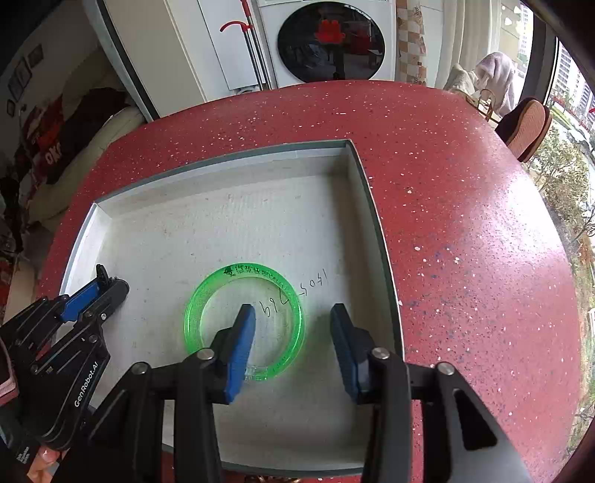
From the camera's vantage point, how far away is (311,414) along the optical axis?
0.353 feet

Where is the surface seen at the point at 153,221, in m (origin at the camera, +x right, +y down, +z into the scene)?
(-0.137, -0.033, 0.198)

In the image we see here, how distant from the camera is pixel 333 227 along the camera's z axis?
161mm

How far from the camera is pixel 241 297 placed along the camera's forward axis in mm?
147

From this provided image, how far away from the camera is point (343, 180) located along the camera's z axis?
7.06 inches

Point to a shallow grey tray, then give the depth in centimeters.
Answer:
(376, 223), 12.2 centimeters

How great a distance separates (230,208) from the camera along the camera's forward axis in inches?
7.28

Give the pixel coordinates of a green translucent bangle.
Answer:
(298, 321)

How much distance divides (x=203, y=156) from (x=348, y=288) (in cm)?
22.2

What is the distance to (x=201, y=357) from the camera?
7.5cm

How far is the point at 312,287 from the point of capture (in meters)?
0.143

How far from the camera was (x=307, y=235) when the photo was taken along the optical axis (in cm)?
16.1

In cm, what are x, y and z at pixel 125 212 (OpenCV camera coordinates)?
(-19.3, -4.8, 21.3)

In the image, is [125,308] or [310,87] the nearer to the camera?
[125,308]

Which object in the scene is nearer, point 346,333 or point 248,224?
point 346,333

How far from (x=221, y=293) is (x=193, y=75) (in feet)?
3.110

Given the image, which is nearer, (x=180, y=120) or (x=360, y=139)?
(x=360, y=139)

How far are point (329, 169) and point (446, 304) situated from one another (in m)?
0.139

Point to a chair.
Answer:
[528,126]

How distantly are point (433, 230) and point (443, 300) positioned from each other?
56 mm
